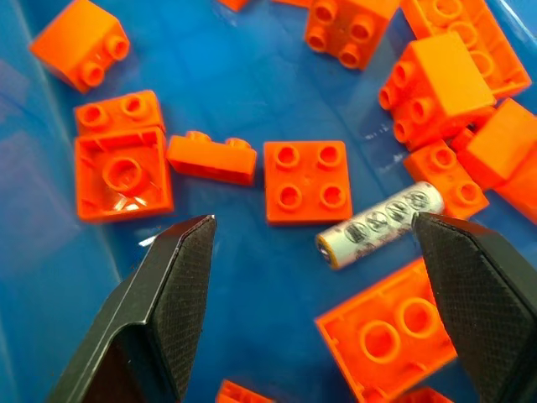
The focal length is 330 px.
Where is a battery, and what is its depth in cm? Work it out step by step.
Location: (351, 239)
Endpoints: (322, 255), (440, 194)
Size in the image = sqrt((440 - 322)^2 + (255 - 194)^2) = 133 px
Real size: about 4.9 cm
Distance = focal length * real size / size in the image = 330 * 4.9 / 133 = 12.2 cm
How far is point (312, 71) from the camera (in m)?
0.145
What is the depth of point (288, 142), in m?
0.124
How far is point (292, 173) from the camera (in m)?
0.121
